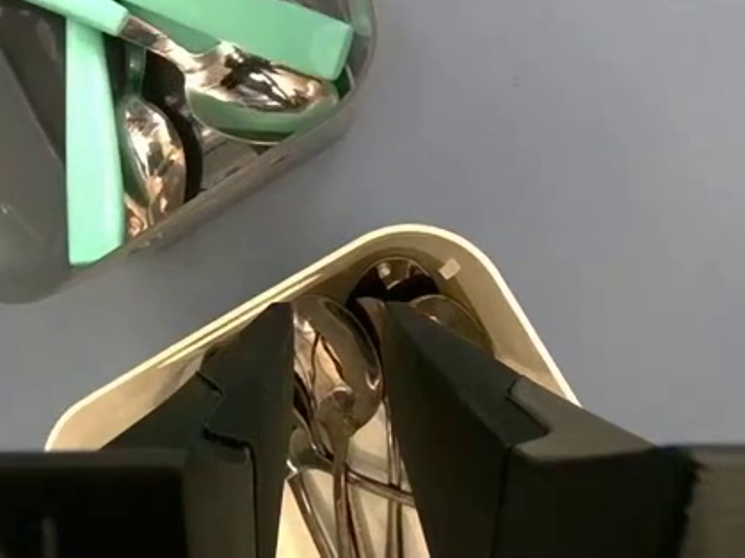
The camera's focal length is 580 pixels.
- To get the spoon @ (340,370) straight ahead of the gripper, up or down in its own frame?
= down
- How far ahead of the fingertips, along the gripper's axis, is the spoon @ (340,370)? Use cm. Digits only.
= 6.9
